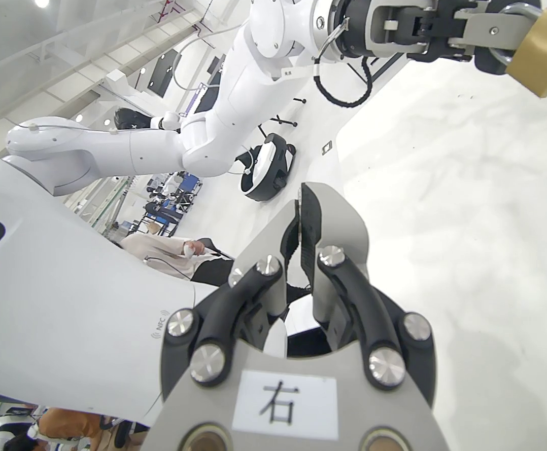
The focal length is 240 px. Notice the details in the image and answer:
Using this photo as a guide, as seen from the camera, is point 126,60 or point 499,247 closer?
point 499,247

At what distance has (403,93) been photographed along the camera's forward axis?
1.386 ft

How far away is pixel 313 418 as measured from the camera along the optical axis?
0.052m

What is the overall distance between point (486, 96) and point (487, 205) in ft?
0.535

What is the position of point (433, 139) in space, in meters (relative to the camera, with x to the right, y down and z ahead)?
(0.233, -0.124, 0.327)

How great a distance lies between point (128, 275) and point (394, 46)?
1.430 feet

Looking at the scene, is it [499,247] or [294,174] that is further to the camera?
[294,174]

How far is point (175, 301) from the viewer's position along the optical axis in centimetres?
39.9

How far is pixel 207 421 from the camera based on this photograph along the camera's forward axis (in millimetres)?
53

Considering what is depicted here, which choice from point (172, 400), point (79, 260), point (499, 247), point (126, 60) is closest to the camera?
point (172, 400)

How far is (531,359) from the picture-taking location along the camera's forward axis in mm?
168

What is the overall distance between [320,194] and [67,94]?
471.1cm

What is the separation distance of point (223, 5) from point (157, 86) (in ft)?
6.746

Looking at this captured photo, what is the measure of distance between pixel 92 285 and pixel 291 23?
412 millimetres

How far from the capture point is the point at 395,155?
1.250ft

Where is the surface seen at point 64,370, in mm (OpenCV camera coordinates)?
(-255, 178, 303)

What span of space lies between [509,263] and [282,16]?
1.093ft

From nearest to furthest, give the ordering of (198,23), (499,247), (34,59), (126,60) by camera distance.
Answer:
(499,247) → (34,59) → (126,60) → (198,23)

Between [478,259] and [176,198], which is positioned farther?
[176,198]

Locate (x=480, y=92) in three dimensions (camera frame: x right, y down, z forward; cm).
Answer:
(28.0, -17.7, 28.4)

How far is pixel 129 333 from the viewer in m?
0.342

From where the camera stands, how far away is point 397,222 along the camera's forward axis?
1.076 ft

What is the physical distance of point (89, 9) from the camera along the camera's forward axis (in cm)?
294.2
